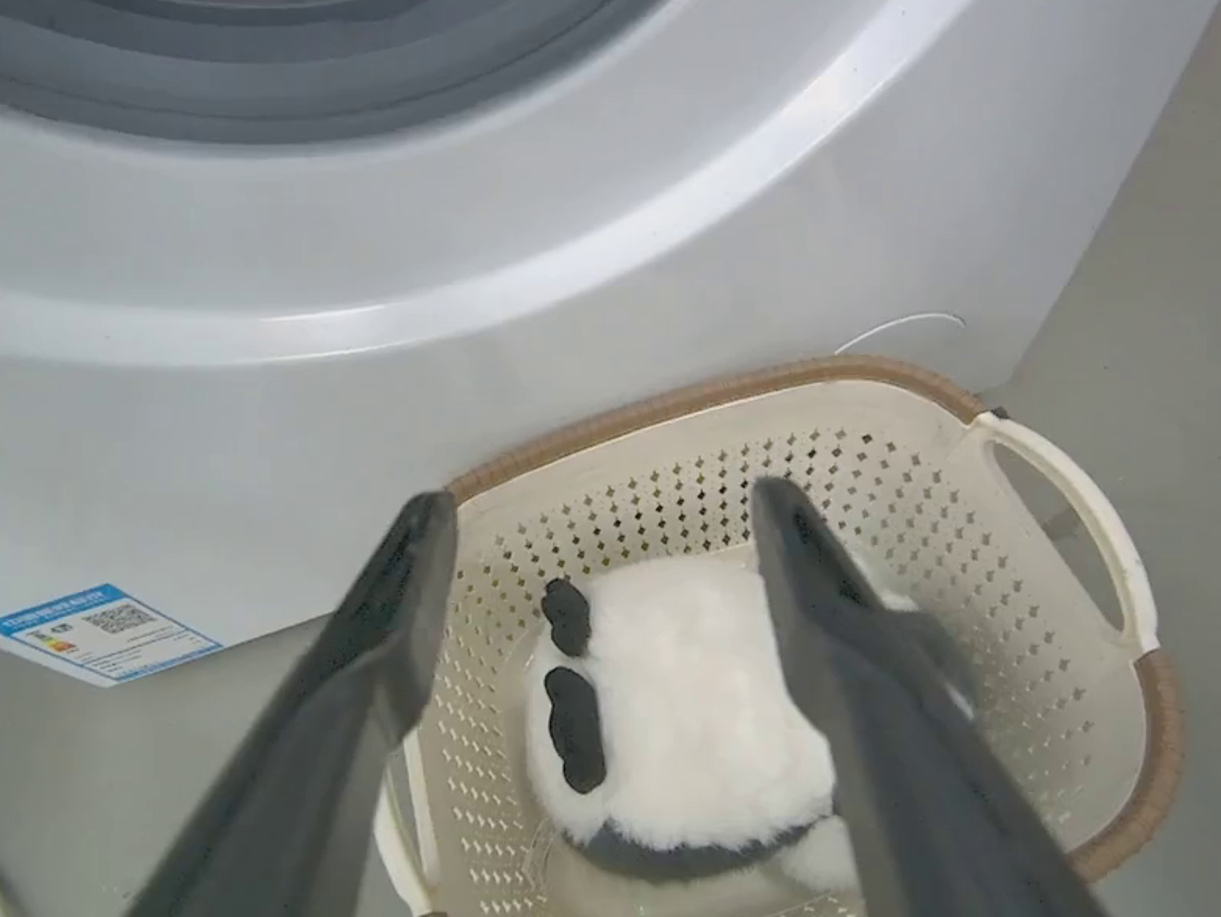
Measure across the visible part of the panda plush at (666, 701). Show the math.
Real size ≈ 13.9 cm
Edge pixels: (637, 562), (703, 876)
Size in the image = √((703 − 637)² + (876 − 562)²) = 321 px
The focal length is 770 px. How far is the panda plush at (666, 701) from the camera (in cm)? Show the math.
Depth = focal length × real size ÷ size in the image = 770 × 13.9 ÷ 321 = 33.3 cm
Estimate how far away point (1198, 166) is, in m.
0.617
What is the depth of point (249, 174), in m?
0.249
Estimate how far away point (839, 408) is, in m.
0.390
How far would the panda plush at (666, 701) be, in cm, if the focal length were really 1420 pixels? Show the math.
Depth = focal length × real size ÷ size in the image = 1420 × 13.9 ÷ 321 = 61.5 cm
